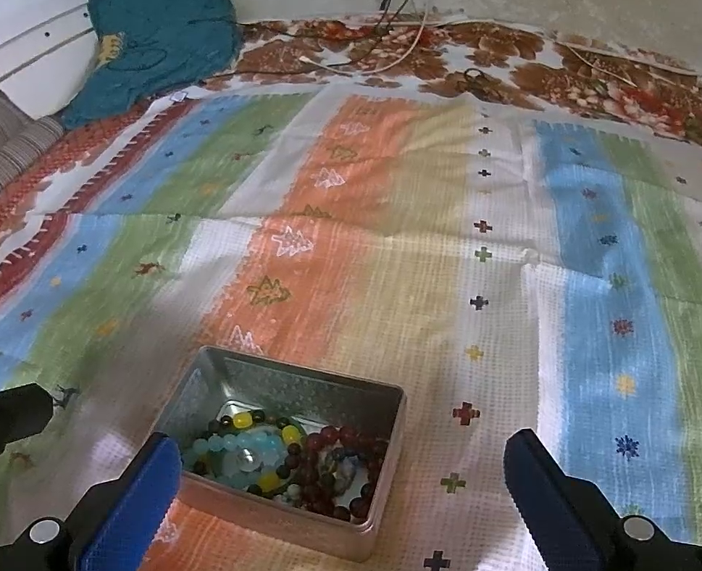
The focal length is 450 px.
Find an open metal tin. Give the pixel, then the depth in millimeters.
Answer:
(206,378), 291 millimeters

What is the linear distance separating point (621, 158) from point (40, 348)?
797 millimetres

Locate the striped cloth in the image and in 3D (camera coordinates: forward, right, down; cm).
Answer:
(604, 284), at (38.5, 24.7, -0.5)

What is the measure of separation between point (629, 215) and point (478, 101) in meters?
0.35

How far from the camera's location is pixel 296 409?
30.2 centimetres

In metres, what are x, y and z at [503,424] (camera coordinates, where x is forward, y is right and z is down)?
(0.293, 0.109, 0.098)

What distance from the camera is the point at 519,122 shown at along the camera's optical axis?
0.65m

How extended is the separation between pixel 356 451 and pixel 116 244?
37.3 cm

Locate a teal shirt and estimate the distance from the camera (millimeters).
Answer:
(155, 30), 889 millimeters

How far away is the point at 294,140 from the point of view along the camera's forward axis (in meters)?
0.62

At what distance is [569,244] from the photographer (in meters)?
0.43

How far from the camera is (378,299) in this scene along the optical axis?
399 mm

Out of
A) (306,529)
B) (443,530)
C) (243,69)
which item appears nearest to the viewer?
(306,529)

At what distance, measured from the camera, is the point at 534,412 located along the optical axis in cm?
29.1

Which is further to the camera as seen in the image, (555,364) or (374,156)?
(374,156)

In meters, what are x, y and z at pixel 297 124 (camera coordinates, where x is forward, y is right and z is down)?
(0.656, -0.082, -0.250)

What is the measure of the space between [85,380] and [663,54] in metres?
1.24

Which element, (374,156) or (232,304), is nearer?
(232,304)

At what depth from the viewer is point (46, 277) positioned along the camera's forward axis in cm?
44.8

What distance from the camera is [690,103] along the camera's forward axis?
26.74 inches
